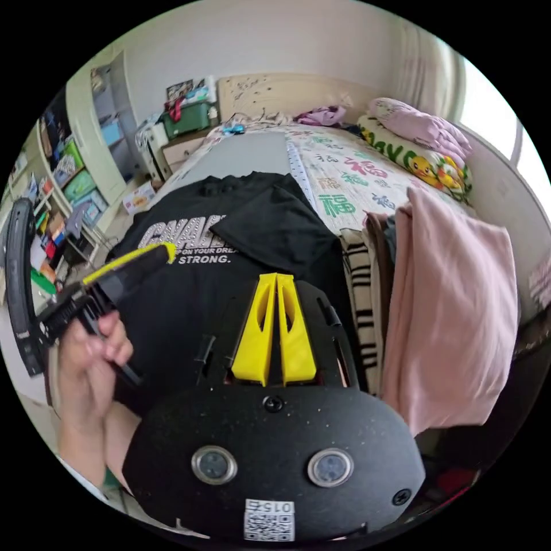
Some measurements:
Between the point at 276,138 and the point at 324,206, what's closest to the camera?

The point at 324,206.

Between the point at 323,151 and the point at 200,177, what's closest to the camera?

The point at 200,177.

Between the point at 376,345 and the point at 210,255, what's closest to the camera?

The point at 376,345.

